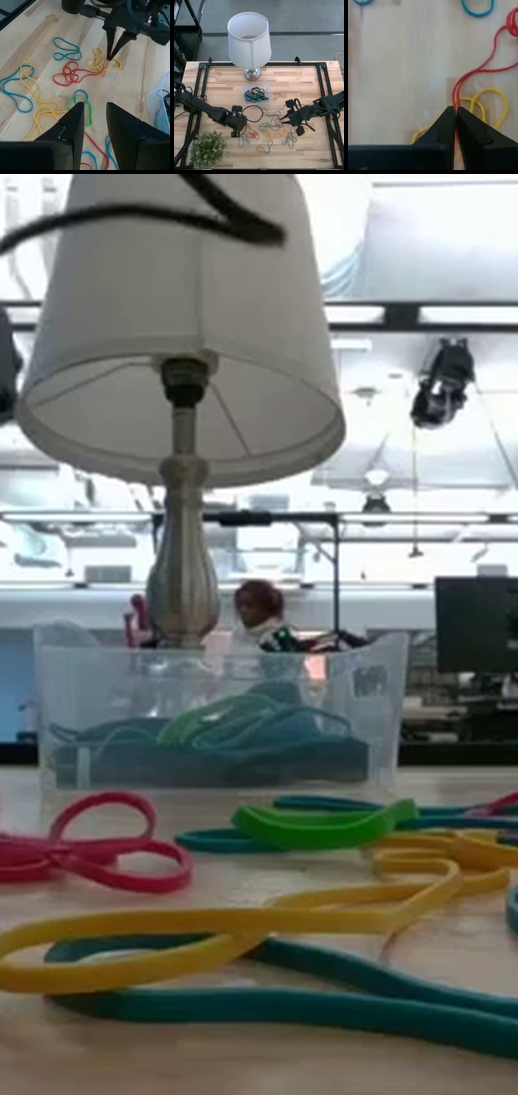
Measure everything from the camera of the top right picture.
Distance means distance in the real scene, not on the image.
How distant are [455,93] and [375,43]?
97 mm

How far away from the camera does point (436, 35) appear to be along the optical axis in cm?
15.0

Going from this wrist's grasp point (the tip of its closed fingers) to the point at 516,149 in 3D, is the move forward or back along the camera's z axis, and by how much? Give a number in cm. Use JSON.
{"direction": "back", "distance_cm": 7.4}

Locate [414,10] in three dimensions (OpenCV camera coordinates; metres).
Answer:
(-0.018, -0.077, 0.158)

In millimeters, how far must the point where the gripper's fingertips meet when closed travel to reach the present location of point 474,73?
49

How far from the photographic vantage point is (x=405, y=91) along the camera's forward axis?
15.0cm

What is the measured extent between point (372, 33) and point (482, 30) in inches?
4.42

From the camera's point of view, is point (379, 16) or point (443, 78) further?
point (379, 16)

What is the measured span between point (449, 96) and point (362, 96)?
0.09 metres

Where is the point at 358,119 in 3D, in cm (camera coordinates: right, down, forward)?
(-7.4, 3.4, 15.6)

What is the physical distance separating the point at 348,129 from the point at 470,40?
14.8 cm

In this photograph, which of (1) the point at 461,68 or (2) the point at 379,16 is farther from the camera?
(2) the point at 379,16

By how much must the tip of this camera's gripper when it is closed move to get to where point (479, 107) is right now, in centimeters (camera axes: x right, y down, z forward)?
(2.5, 0.0, 2.6)

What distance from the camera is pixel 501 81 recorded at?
5.28 inches

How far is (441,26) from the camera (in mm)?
151

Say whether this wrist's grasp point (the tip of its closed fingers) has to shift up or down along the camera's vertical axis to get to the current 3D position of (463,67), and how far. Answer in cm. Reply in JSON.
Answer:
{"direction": "up", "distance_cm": 3.7}

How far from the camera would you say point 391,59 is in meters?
0.16

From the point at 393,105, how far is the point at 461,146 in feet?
0.28

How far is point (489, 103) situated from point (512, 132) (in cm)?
3.1

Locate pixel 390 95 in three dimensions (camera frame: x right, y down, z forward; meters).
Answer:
(-0.042, 0.010, 0.152)

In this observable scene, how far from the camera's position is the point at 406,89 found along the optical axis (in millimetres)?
150

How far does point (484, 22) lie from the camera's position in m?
0.14

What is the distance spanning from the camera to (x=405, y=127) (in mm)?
146

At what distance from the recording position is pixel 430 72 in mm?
147
